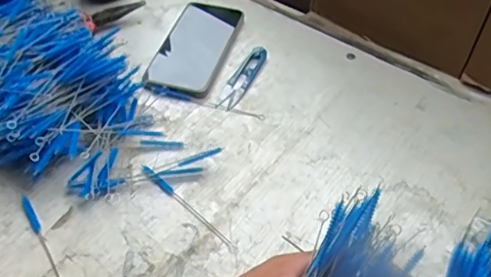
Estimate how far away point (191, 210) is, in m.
0.48
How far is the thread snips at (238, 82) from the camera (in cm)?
59.6
